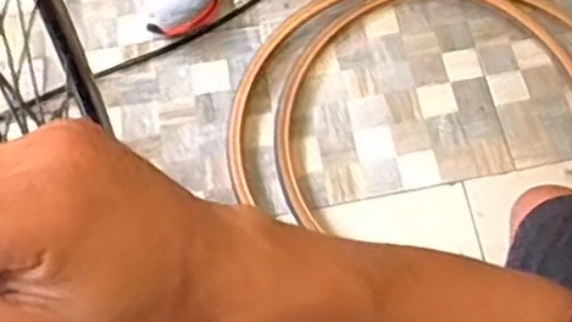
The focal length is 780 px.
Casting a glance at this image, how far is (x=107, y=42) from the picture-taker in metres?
1.515

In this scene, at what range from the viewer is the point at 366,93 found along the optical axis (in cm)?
139.7

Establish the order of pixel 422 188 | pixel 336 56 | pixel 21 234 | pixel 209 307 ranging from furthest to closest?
pixel 336 56, pixel 422 188, pixel 209 307, pixel 21 234

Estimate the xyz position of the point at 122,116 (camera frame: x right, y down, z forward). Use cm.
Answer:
(-28.0, -7.9, 141.0)

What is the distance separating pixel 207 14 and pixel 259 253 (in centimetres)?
124.6

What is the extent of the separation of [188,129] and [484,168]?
0.517m

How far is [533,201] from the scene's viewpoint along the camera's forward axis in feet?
2.577

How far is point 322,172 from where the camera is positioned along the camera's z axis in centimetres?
133.5

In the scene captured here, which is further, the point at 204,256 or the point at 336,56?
the point at 336,56

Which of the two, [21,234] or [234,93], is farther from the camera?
[234,93]

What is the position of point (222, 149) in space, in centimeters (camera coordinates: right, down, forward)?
(-10.5, -2.1, 136.0)

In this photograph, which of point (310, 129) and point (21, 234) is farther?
point (310, 129)

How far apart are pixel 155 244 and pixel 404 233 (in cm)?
105.4

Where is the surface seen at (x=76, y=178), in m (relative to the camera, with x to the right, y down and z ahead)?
(-0.064, 0.005, 0.253)

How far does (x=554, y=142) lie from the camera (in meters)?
1.300

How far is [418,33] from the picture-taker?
4.721 ft

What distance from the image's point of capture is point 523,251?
30.19 inches

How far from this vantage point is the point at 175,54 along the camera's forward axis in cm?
149.3

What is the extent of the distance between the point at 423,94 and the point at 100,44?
2.020ft

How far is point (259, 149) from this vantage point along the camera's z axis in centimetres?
134.8

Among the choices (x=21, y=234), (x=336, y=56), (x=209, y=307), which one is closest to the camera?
(x=21, y=234)

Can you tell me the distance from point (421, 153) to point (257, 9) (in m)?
0.453

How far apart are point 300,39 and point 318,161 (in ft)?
0.832
